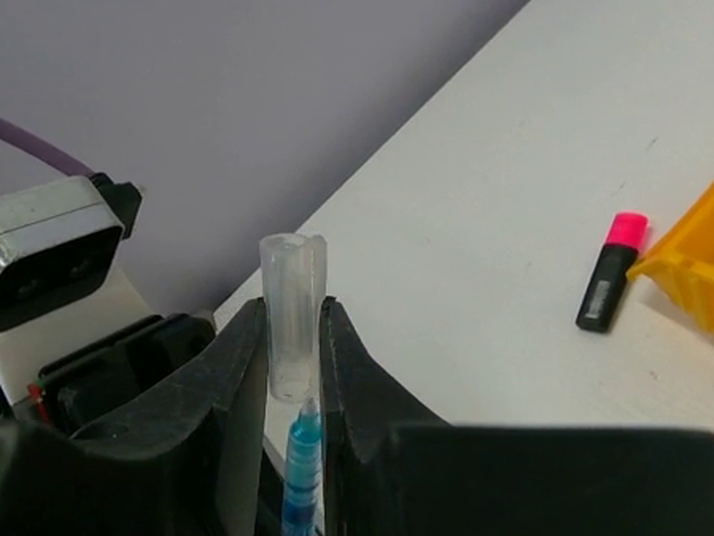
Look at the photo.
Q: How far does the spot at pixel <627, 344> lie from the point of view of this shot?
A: ~465 mm
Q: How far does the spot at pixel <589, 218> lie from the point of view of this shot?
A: ~552 mm
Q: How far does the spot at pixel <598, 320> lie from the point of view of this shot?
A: ~475 mm
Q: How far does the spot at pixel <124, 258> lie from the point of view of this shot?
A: ~693 mm
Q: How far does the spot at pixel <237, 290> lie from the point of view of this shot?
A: ~788 mm
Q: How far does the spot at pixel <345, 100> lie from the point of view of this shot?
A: ~778 mm
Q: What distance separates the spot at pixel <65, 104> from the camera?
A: ~598 mm
